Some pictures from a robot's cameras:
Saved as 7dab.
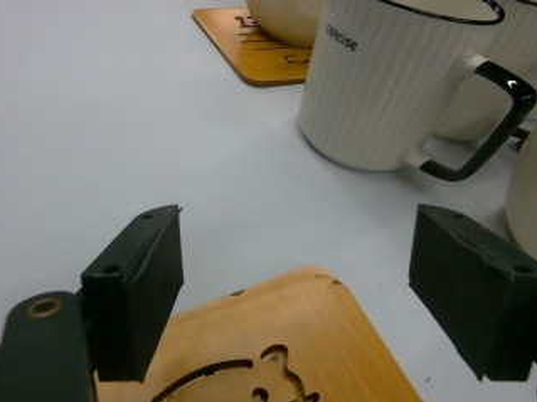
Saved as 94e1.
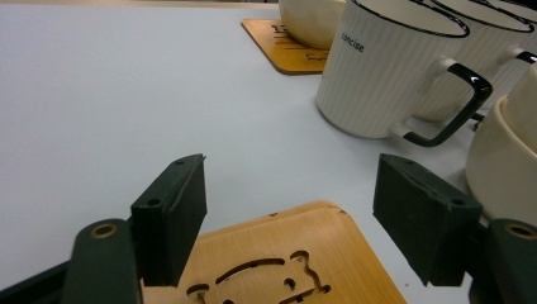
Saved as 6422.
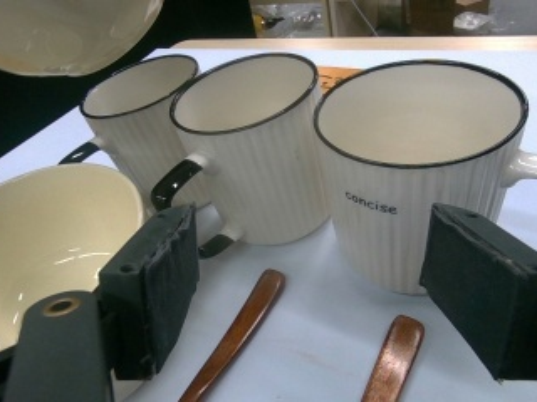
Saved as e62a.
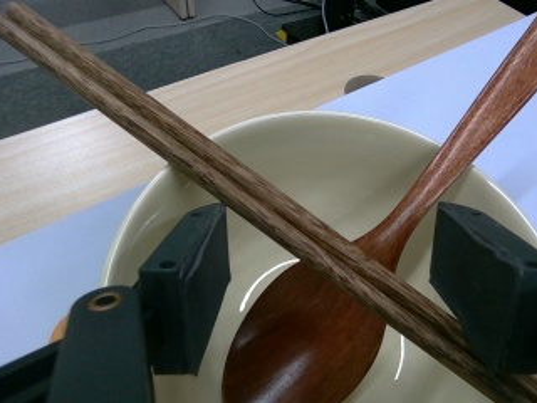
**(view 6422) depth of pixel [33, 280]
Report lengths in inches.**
8.2 inches

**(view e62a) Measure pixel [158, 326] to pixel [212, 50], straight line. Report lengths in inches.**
57.3 inches

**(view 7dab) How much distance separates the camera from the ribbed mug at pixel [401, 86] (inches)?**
7.2 inches

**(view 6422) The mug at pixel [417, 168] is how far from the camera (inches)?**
5.2 inches

